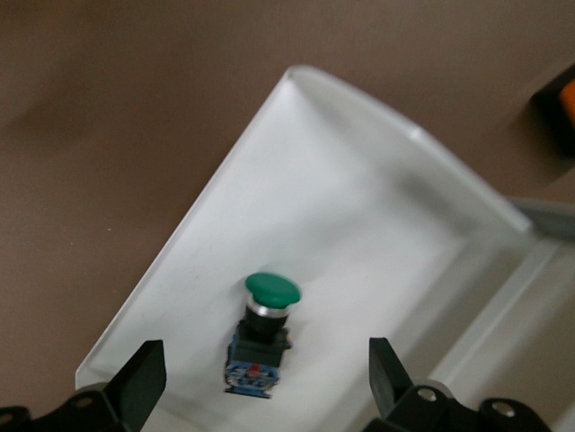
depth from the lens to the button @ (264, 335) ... 23.7cm.
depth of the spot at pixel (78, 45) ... 27.7cm.
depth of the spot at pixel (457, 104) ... 32.5cm.
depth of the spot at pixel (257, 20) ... 29.2cm.
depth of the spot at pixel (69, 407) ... 10.1cm.
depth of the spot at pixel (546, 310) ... 19.5cm.
